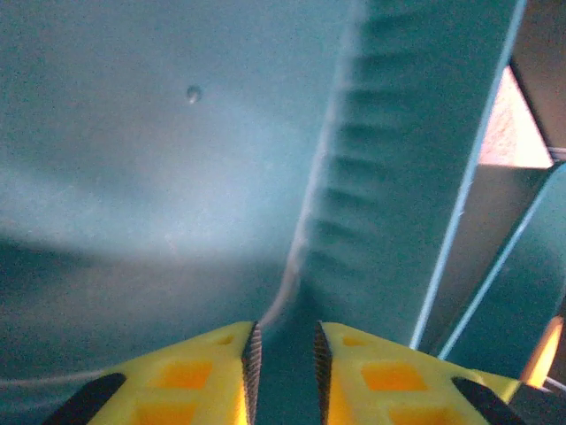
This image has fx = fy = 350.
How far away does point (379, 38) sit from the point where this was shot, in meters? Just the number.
0.148

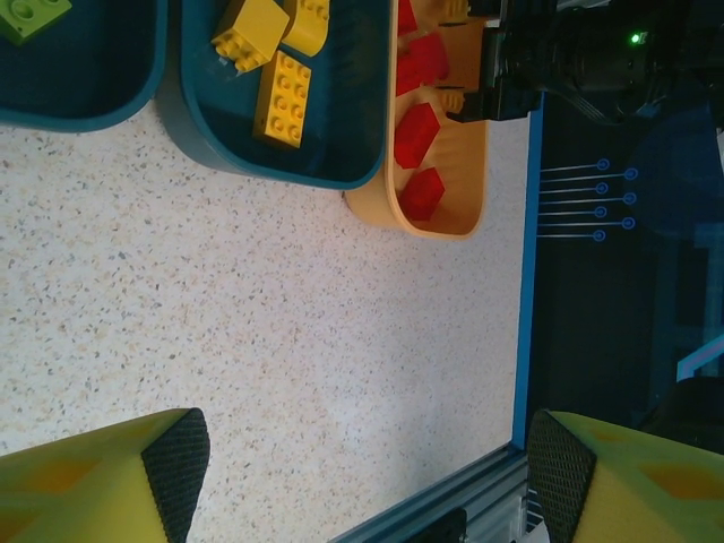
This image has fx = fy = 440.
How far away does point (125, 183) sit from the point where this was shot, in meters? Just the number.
0.268

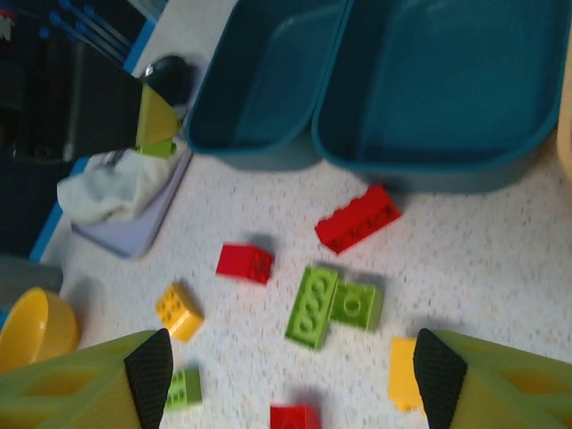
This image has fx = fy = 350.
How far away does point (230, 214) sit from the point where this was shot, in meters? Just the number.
0.391

